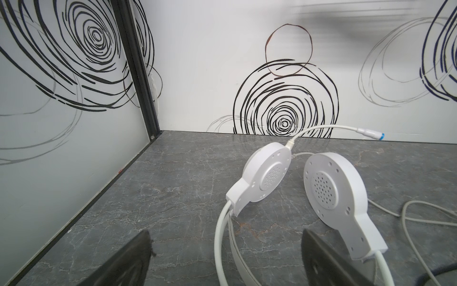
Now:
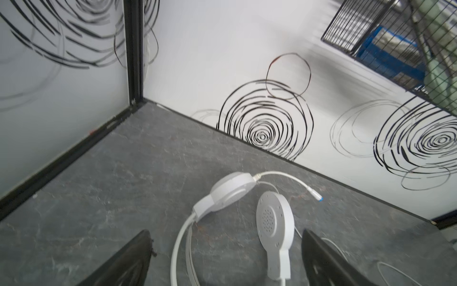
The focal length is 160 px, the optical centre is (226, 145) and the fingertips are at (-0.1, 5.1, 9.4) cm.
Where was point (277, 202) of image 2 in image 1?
[325, 159]
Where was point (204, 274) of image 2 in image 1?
[264, 277]
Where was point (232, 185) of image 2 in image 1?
[262, 156]
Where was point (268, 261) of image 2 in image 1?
[344, 240]
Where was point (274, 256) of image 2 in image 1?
[350, 228]
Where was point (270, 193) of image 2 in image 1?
[314, 157]
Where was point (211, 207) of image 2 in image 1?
[247, 190]
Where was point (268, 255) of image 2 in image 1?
[341, 233]
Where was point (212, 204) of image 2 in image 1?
[246, 187]
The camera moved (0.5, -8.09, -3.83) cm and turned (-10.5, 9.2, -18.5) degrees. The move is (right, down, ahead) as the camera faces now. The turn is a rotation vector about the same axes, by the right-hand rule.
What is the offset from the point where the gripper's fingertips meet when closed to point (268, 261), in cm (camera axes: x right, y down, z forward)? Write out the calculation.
Match in image 1: (344, 240)
Lens distortion: small, but non-square pixels can throw off triangulation
Depth by eye ≈ 28.4 cm
Right of the camera ≈ 7.4 cm
Down from the camera ≈ 19.3 cm
Offset = (right, down, depth) - fingertips = (7.4, 19.3, 28.4) - (-0.1, 5.1, 9.4) = (7.5, 14.2, 19.0) cm
Between the fingers? no
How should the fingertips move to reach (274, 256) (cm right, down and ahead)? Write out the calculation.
Match in image 1: (350, 228)
Lens distortion: small, but non-square pixels can throw off triangulation
Depth by eye ≈ 27.1 cm
Right of the camera ≈ 8.0 cm
Down from the camera ≈ 17.7 cm
Offset = (right, down, depth) - fingertips = (8.0, 17.7, 27.1) - (-0.1, 5.1, 9.4) = (8.1, 12.6, 17.7) cm
Between the fingers? no
